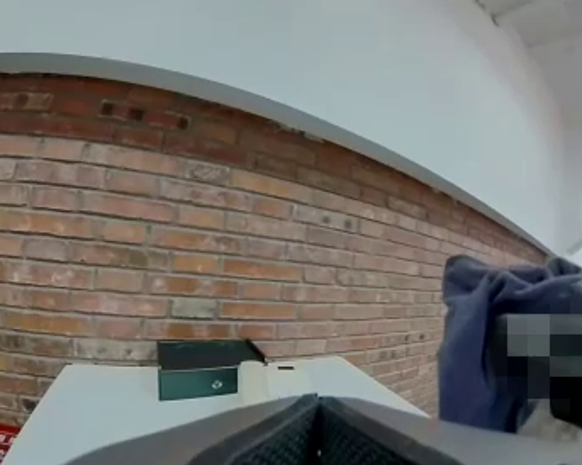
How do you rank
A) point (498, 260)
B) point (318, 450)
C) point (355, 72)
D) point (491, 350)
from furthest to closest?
point (498, 260) → point (355, 72) → point (491, 350) → point (318, 450)

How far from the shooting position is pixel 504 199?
3.602ft

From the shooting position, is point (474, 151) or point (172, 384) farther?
point (474, 151)

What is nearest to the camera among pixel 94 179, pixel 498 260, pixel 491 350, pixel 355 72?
pixel 491 350

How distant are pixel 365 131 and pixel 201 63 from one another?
45.1cm

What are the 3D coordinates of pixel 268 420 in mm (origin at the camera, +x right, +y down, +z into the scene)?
(-9, 66, 77)

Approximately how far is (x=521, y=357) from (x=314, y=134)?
0.724m

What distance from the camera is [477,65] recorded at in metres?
1.010

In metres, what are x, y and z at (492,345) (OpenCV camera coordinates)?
(0.128, 0.069, 0.123)

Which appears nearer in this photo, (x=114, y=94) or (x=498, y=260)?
(x=114, y=94)

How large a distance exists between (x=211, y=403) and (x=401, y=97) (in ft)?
3.310

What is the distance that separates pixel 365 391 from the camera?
572mm

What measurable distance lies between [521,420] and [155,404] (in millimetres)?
589

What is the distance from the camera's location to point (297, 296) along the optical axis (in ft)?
2.471

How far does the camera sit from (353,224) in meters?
0.841

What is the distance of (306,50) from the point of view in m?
0.621

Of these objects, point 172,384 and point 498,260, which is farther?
point 498,260

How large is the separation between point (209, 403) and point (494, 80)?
74.50 inches

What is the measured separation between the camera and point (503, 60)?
46.48 inches

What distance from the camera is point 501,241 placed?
134.3 centimetres

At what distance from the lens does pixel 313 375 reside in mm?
648

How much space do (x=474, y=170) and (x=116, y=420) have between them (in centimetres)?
140.7

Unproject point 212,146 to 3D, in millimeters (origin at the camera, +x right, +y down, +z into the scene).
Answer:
(-206, -227, 667)
